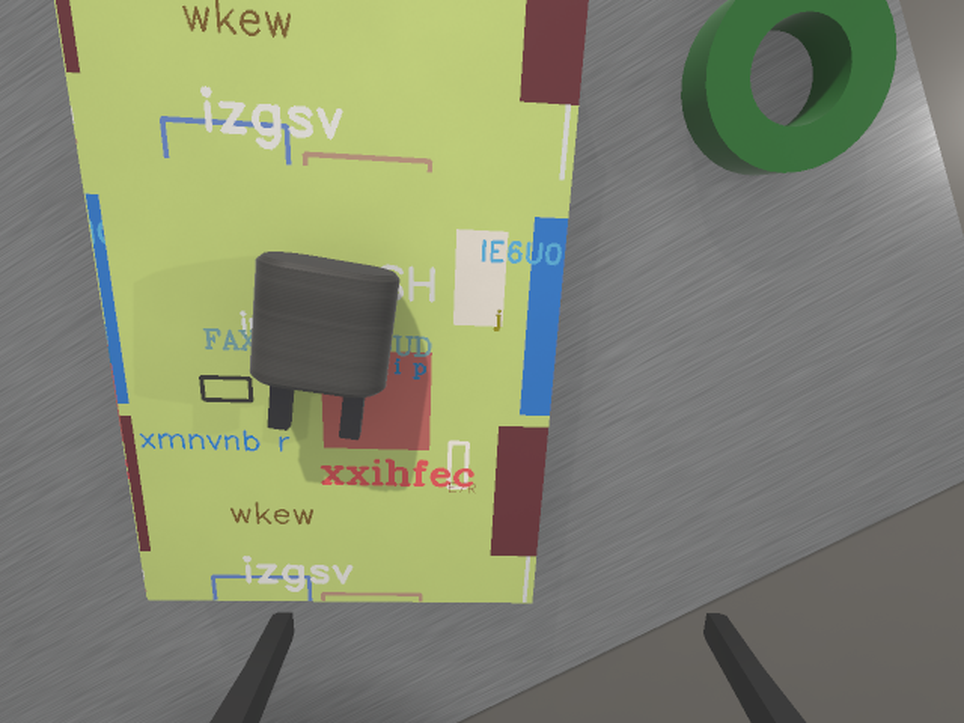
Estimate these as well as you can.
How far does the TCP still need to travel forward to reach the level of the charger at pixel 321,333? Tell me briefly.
About 45 millimetres along the axis.
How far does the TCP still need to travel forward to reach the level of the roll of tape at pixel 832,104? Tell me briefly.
About 81 millimetres along the axis.
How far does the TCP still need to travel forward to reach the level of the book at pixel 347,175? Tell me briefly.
About 67 millimetres along the axis.
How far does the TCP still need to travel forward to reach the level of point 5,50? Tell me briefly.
About 92 millimetres along the axis.
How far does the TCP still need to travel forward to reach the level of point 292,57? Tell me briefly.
About 66 millimetres along the axis.
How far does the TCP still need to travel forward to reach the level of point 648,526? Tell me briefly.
About 100 millimetres along the axis.
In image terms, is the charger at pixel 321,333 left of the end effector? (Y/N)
Y
